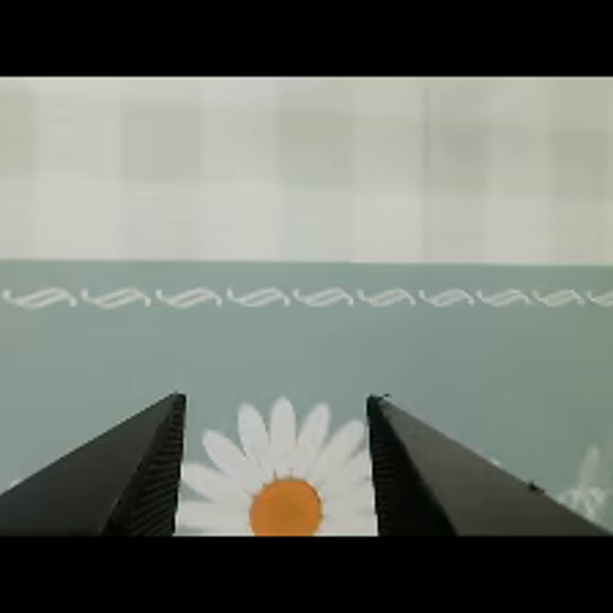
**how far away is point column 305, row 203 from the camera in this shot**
33.7 centimeters

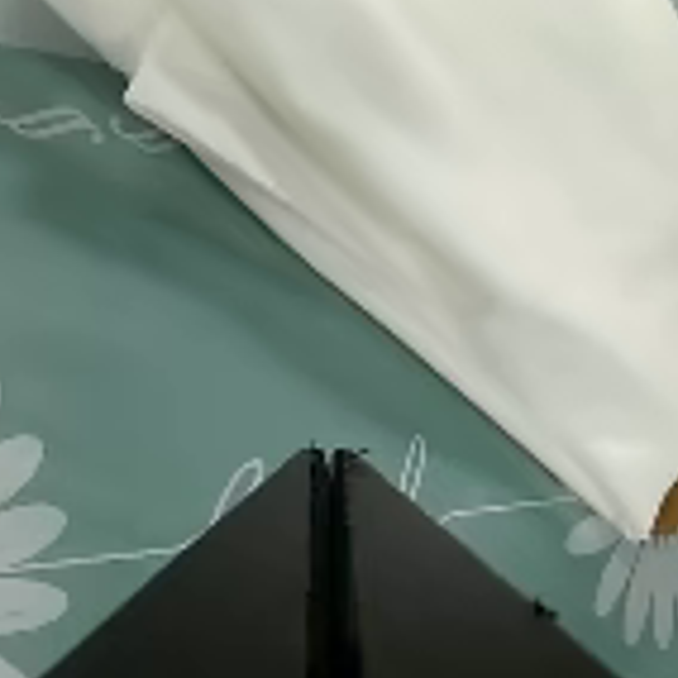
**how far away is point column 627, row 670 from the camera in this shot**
43.0 centimeters

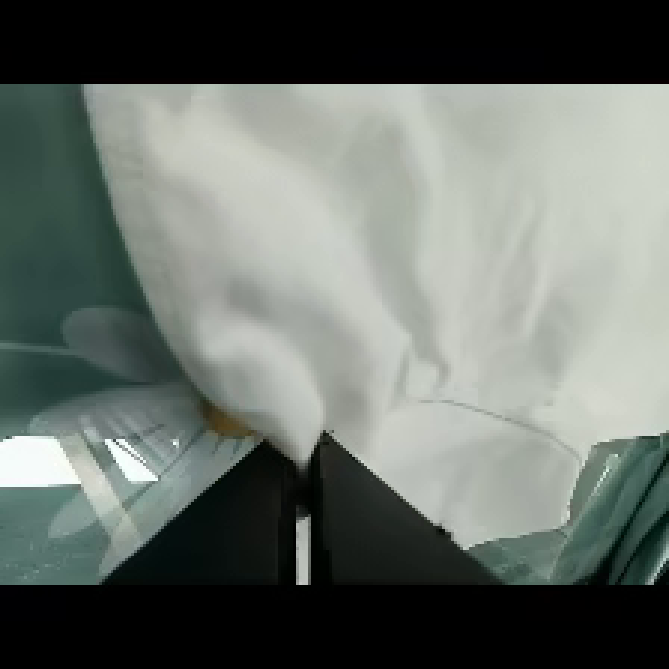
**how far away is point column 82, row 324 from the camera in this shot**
13.7 centimeters

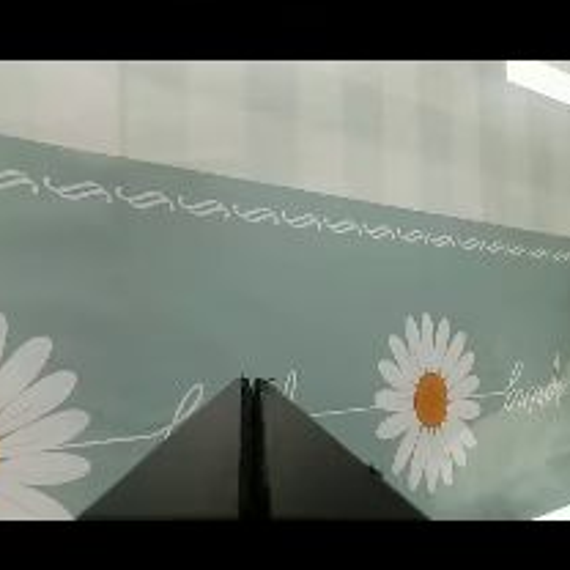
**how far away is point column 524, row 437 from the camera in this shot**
52.8 centimeters

